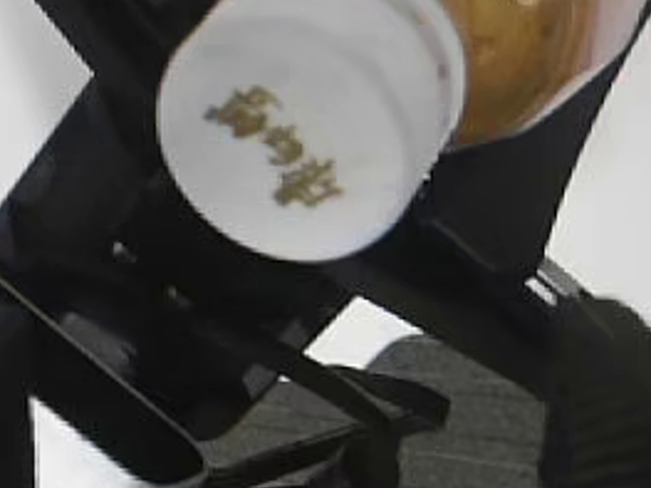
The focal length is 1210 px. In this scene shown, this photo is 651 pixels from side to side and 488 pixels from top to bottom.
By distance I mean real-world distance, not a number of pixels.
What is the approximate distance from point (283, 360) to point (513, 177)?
6.4cm

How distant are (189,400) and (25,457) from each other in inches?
5.32

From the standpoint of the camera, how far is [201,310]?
25.0 centimetres

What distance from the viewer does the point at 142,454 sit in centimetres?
20.4

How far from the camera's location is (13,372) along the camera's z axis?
0.363ft

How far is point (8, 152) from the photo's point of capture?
57.2 centimetres

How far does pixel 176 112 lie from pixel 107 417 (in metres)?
0.078

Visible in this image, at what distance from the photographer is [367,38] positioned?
0.450ft

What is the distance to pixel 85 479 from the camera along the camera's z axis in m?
0.196

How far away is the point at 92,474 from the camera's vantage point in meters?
0.196

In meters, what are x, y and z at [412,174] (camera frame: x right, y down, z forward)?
(0.010, -0.008, 0.141)

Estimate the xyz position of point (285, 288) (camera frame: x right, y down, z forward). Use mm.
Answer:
(-8, 9, 247)

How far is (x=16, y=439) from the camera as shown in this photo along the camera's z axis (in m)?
0.113

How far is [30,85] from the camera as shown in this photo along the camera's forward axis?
21.04 inches

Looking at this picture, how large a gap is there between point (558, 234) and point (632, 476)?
12.00 inches

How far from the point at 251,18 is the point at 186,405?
0.130 m

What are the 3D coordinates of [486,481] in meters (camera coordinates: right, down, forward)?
(0.223, 0.328, 1.730)

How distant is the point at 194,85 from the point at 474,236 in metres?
0.100
